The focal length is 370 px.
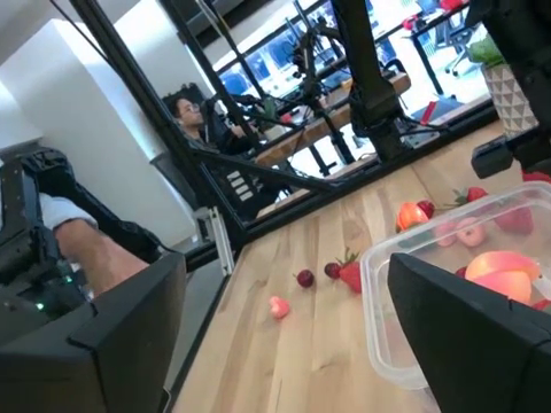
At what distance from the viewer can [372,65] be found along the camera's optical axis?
0.604 metres

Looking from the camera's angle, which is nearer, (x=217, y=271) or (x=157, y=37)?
(x=217, y=271)

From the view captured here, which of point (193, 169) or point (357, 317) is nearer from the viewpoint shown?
point (357, 317)

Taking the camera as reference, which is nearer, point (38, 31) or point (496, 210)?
point (496, 210)

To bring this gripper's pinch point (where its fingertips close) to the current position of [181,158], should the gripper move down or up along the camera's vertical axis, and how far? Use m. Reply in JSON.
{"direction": "up", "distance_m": 0.114}

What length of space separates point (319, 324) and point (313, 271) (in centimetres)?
12.2

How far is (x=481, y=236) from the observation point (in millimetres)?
346

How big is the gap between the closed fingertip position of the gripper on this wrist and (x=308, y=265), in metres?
0.474

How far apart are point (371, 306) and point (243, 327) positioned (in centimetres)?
26.6

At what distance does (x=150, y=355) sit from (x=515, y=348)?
0.225ft

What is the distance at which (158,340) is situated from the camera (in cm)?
8.1

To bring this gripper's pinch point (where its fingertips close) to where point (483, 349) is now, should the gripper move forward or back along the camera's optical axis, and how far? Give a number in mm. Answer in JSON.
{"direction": "back", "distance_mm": 37}

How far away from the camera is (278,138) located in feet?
6.408

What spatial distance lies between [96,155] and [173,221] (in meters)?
1.049

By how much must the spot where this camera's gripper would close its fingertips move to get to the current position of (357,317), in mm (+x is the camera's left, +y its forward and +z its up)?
(-82, 299, -102)

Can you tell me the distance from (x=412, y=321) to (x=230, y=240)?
727 mm

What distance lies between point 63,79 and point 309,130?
307.4cm

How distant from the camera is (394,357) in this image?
0.290 m

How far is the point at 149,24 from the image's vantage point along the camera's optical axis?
13.173ft

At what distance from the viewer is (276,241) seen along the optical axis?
28.97 inches

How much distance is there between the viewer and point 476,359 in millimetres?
74

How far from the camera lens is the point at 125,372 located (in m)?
0.065

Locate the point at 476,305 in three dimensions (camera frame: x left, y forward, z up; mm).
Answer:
(-40, 75, -20)

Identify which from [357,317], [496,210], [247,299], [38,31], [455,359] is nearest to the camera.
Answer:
[455,359]

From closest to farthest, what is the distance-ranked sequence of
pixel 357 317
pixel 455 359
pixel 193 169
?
pixel 455 359 < pixel 357 317 < pixel 193 169

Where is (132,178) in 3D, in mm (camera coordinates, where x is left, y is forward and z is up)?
(1487, 3827, 292)

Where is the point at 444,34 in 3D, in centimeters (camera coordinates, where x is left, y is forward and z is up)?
(-153.8, 343.5, 156.1)
